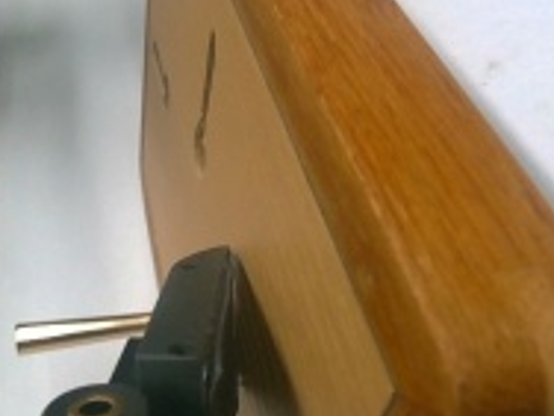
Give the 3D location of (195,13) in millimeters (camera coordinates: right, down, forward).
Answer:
(-15, -35, 120)

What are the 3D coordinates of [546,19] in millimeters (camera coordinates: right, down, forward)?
(92, -64, 221)

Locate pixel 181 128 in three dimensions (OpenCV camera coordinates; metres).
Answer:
(-0.022, -0.018, 0.148)

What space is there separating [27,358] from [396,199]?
7.69 inches

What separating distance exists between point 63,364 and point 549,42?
7.58 inches

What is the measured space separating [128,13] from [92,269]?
0.509 ft

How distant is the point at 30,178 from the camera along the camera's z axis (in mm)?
278

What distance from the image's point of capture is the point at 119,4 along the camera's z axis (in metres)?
0.337

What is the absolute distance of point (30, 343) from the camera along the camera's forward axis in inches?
6.30

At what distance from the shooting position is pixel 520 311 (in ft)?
0.153

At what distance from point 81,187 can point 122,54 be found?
7.9 cm

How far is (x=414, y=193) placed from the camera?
0.055 m

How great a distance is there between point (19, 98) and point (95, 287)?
0.141m

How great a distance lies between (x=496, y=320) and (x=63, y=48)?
1.068 feet

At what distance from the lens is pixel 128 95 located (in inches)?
11.28

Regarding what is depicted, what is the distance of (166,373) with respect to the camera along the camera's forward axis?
2.50 inches

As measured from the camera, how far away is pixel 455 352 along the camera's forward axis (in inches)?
1.73

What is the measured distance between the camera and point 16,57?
0.346 m
